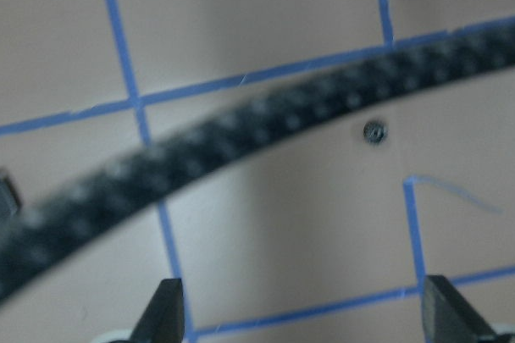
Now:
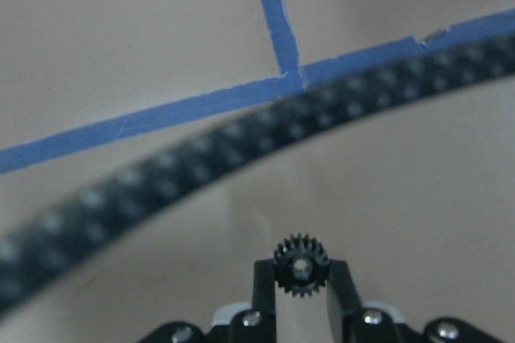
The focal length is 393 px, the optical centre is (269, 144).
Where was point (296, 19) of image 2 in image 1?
[393, 18]
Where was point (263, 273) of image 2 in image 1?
on the gripper
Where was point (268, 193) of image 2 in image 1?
hidden
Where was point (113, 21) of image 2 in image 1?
[310, 14]
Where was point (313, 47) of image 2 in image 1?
[400, 31]
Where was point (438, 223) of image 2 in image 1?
[451, 119]
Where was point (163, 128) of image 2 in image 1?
[326, 65]
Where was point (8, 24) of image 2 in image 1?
[262, 12]
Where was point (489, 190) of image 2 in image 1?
[476, 105]
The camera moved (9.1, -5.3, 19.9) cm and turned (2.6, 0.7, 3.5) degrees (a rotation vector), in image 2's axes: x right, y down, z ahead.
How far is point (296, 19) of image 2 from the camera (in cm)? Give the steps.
Match in image 1: (393, 18)
Lens distortion: small
Without the rotation = (393, 18) rotated by (-2.6, -0.7, -3.5) degrees = (379, 31)
Shift in x = 379 - 296 = 83 px
Pixels from centre = 379 - 269 = 110 px
Depth = (focal length × move right - pixels from centre × move ahead) / shift = (393 × 9.1 - 110 × 19.9) / 83 = (3576.3 - 2189) / 83 = 1387.3 / 83 = 16.7 cm
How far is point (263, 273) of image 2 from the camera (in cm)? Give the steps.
Match in image 1: it moves with the camera, so can't triangulate
Estimated depth ≈ 14.7 cm
